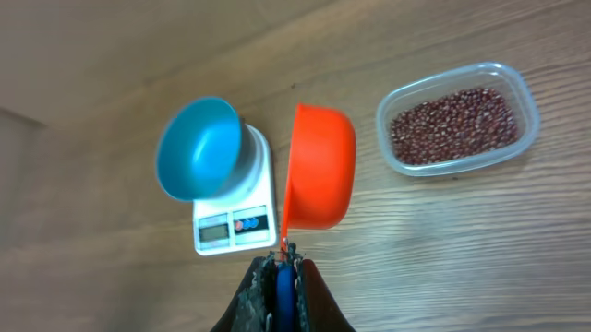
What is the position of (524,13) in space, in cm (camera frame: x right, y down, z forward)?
(31.5, -20.7, 40.5)

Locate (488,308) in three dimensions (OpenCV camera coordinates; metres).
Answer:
(0.216, 0.159, 0.327)

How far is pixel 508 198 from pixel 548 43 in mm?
210

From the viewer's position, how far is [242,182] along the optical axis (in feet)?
1.545

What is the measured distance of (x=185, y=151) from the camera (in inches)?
20.67

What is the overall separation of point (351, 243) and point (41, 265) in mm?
767

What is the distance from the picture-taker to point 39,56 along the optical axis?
66.2 centimetres

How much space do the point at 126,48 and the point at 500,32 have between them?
0.696 metres

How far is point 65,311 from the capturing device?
630mm

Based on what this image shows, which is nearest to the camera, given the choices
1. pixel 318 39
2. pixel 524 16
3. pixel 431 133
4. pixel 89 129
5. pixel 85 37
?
pixel 431 133

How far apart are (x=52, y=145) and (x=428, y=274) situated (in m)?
1.034

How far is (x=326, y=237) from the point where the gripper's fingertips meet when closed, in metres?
0.347

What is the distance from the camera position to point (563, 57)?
36.8 centimetres

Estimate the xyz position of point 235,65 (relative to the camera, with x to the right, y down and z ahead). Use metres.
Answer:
(-0.121, -0.207, 0.626)

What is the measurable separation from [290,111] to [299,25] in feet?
0.608

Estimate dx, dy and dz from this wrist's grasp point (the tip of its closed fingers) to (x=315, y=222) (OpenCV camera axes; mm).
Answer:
(10, -10, 32)

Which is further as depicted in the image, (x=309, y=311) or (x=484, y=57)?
(x=484, y=57)

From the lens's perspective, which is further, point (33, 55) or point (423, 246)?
point (33, 55)

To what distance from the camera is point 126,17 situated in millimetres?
575

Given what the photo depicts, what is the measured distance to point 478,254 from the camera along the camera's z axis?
0.346m

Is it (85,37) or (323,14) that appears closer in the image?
(323,14)

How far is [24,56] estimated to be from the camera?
660 millimetres

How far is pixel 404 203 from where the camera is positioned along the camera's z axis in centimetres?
39.9

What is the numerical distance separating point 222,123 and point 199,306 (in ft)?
1.013

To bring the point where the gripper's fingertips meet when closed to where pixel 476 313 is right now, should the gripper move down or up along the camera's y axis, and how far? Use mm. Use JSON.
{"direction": "down", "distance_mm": 131}

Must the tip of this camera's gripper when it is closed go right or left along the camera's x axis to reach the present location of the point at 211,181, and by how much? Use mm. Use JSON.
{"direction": "left", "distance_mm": 138}

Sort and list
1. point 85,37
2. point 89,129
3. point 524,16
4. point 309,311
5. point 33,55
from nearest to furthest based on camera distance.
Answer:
point 309,311 < point 524,16 < point 85,37 < point 33,55 < point 89,129
